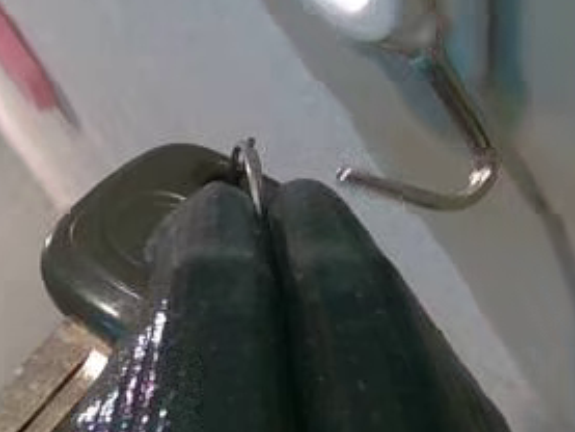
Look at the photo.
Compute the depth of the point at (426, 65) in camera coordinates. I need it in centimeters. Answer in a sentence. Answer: From the lens, the point at (426, 65) is about 11.3 centimeters away.
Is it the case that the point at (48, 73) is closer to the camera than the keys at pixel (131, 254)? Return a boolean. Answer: false
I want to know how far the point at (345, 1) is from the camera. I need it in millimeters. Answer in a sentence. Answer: From the lens, the point at (345, 1) is about 111 millimeters away.
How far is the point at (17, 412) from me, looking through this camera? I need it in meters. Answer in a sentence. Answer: The point at (17, 412) has a depth from the camera of 0.105 meters.
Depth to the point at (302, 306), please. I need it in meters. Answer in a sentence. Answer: Along the camera's viewing axis, the point at (302, 306) is 0.073 meters out.
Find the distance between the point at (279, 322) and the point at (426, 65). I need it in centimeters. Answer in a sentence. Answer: The point at (279, 322) and the point at (426, 65) are 5.4 centimeters apart.
